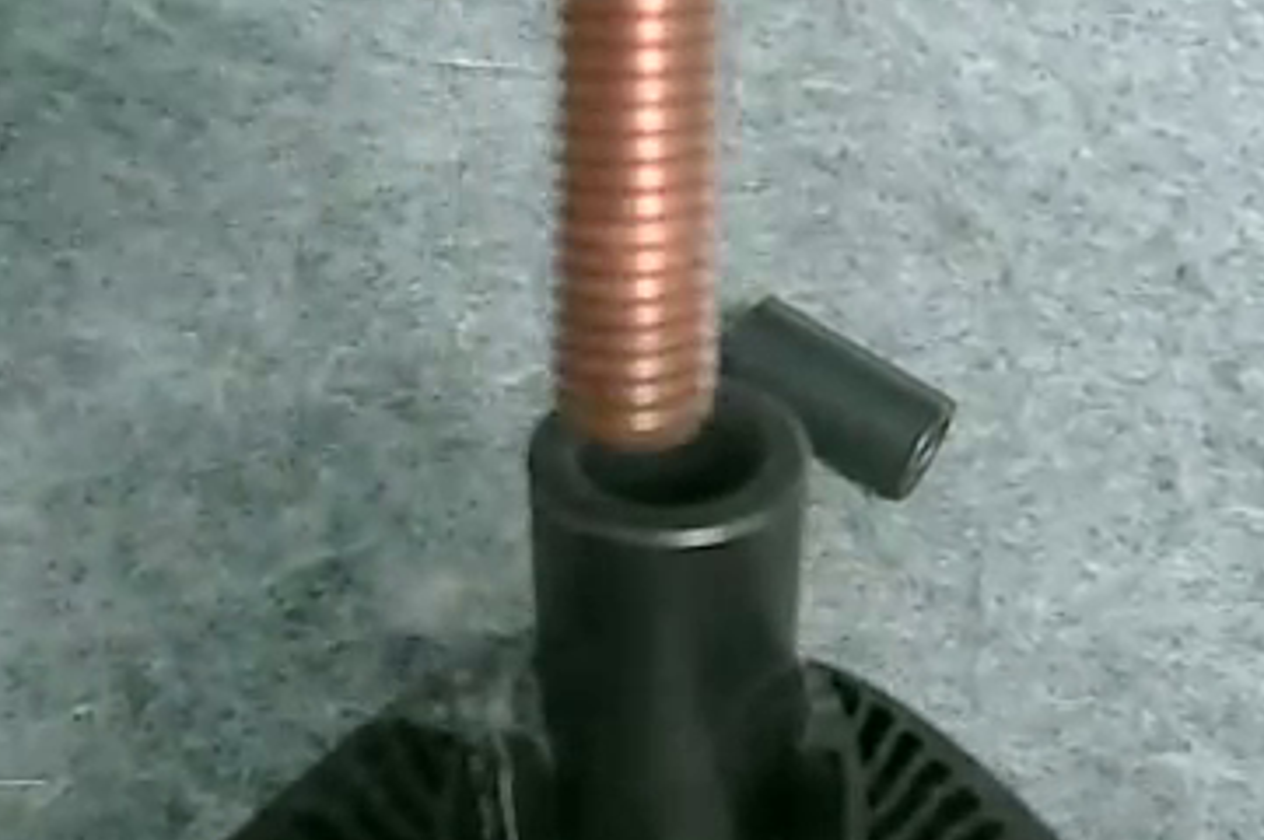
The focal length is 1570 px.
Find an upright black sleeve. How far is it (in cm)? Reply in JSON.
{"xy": [663, 652], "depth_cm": 10.4}
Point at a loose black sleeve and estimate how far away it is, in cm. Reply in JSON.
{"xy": [852, 397], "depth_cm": 23.5}
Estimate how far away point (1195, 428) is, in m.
0.259
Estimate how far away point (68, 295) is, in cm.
24.1
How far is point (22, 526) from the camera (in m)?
0.217
